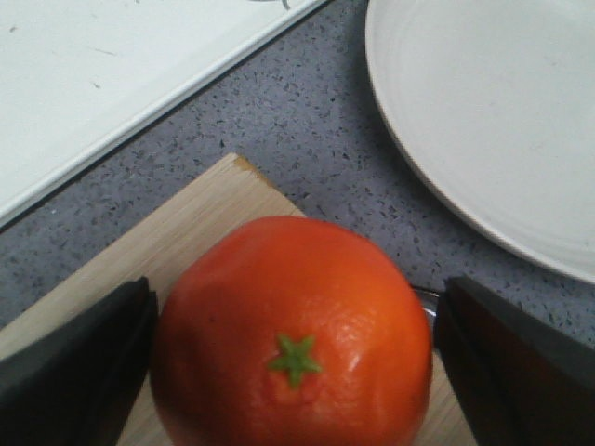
Compare the depth of the surface at (304, 274) and the surface at (94, 53); which is closer to the camera? Return JSON.
=> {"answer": "surface at (304, 274)"}
Report the point-to-point distance between the surface at (330, 314) and the surface at (550, 349). In mm, please. Return JSON.
=> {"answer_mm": 38}
How far off is the surface at (534, 415) from whoever took this picture (mm)? Return JSON.
=> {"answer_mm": 78}
Estimate the camera's range to the surface at (337, 89). In mm, please. Return JSON.
=> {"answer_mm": 208}
